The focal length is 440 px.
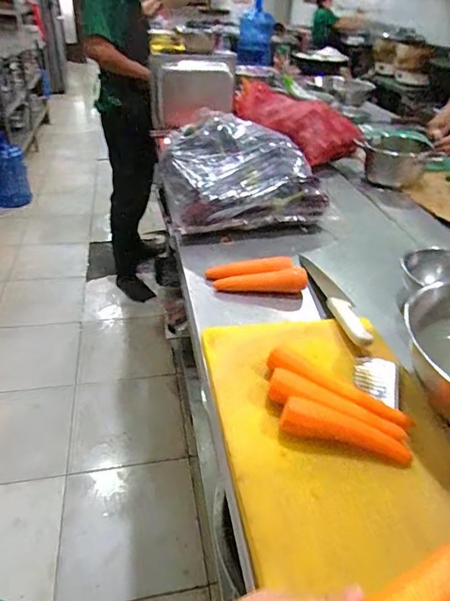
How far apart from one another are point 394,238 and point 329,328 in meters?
0.44

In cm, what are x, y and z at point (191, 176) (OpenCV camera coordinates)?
(-8.5, -31.0, 109.6)

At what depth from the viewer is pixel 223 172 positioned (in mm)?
1083

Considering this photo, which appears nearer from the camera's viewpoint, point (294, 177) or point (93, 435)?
point (294, 177)

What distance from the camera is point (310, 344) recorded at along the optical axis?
69.4 centimetres

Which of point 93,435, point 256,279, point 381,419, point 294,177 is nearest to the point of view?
point 381,419

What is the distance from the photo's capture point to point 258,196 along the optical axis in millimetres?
1043

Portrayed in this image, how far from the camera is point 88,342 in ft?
6.59

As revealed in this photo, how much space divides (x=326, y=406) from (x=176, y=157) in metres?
0.83

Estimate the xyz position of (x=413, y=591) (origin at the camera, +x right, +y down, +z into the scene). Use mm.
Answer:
(114, 177, 265)

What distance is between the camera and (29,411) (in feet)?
5.75

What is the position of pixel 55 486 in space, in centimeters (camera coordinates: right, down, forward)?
(-55.3, 60.3, 141.9)

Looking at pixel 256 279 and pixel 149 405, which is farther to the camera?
pixel 149 405

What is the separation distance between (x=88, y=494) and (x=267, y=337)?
1086 mm

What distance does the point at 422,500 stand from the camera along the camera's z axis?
50.1cm

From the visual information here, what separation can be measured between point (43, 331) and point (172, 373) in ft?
2.47

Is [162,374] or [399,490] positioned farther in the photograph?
[162,374]

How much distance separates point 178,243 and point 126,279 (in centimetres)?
153.0

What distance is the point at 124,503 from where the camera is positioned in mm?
1432

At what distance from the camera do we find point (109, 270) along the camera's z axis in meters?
2.55

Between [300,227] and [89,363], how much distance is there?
1.21 meters

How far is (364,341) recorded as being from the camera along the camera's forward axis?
0.70m

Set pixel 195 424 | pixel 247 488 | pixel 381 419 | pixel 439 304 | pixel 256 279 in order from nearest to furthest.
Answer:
pixel 247 488, pixel 381 419, pixel 439 304, pixel 256 279, pixel 195 424
